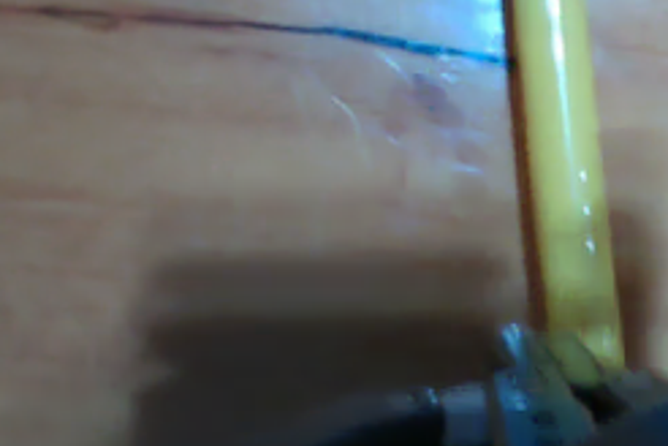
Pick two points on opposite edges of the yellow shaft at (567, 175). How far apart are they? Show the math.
Actual size ≈ 1.9 cm
Endpoints: (528, 179), (601, 172)
Size in pixels = √((601 − 528)² + (179 − 172)²) = 73 px
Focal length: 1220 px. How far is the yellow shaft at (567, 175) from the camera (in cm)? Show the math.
Depth = focal length × actual size ÷ size in pixels = 1220 × 1.9 ÷ 73 = 31.8 cm
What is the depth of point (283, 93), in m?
0.346
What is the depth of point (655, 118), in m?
0.344
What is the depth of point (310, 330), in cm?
34.6
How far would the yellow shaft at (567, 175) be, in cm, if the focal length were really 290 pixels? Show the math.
Depth = focal length × actual size ÷ size in pixels = 290 × 1.9 ÷ 73 = 7.5 cm
